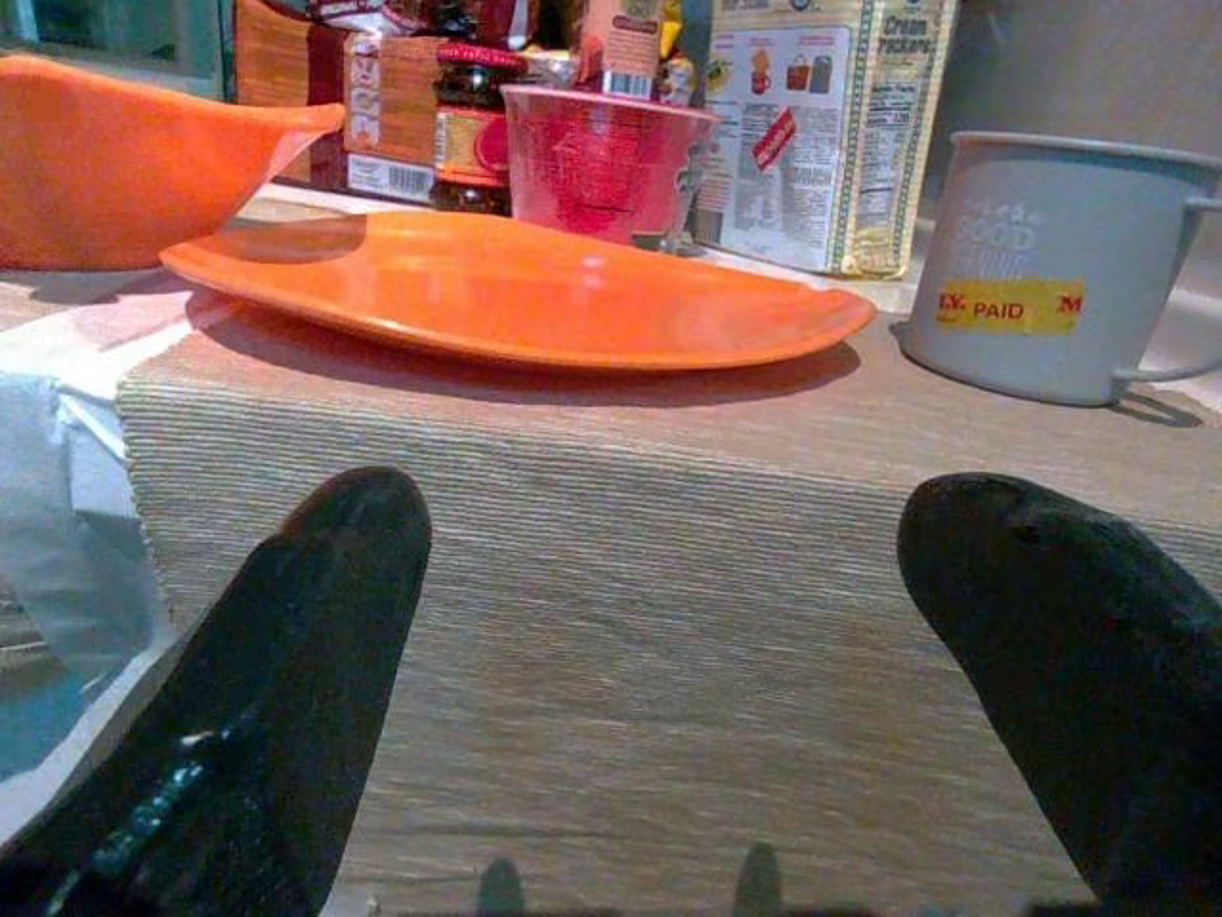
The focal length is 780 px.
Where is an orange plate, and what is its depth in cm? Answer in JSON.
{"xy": [358, 268], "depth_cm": 28.7}
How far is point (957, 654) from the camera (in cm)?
9.5
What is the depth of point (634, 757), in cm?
20.8
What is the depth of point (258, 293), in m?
0.173
